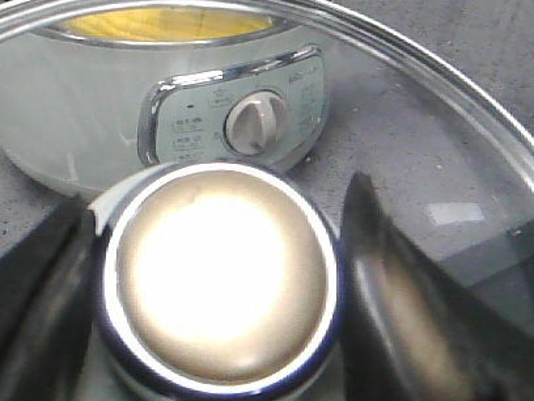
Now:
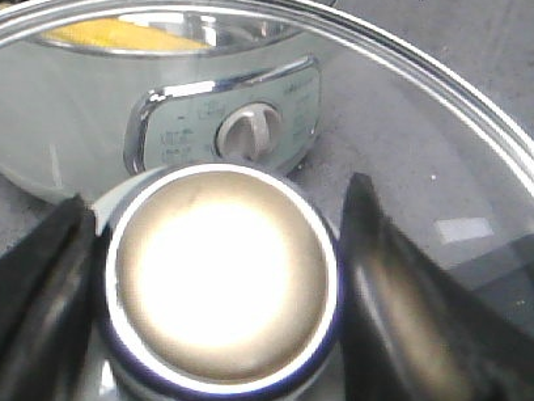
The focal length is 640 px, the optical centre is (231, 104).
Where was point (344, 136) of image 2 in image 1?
[351, 128]
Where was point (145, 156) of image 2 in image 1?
[157, 145]
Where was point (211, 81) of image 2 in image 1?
[218, 71]
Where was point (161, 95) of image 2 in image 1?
[171, 84]
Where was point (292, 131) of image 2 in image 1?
[298, 120]
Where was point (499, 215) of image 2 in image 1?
[504, 200]
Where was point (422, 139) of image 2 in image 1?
[427, 129]
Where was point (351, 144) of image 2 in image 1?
[358, 135]
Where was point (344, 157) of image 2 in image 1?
[351, 148]
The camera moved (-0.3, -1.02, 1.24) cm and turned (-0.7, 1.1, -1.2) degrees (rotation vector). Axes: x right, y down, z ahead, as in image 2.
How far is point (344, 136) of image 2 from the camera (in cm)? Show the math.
In image 1: (351, 128)
Lens distortion: small
Corrected for the turn = (351, 128) rotated by (0.7, -1.1, 1.2) degrees = (338, 122)
Disparity in y = 122 - 136 = -14 px
Pixels from centre = 122 - 104 = 18 px
Depth = (focal length * move down - pixels from centre * move ahead) / disparity = (640 * (-1.02) - 18 * 1.24) / (-14) = (-652.8 - 22.32) / (-14) = -675.12 / (-14) = 48.2 cm
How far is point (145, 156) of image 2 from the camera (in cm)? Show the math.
In image 1: (157, 145)
Lens distortion: small
Corrected for the turn = (157, 145) rotated by (0.7, -1.1, 1.2) degrees = (144, 136)
Disparity in y = 136 - 156 = -20 px
Pixels from centre = 136 - 104 = 32 px
Depth = (focal length * move down - pixels from centre * move ahead) / disparity = (640 * (-1.02) - 32 * 1.24) / (-20) = (-652.8 - 39.68) / (-20) = -692.48 / (-20) = 34.6 cm
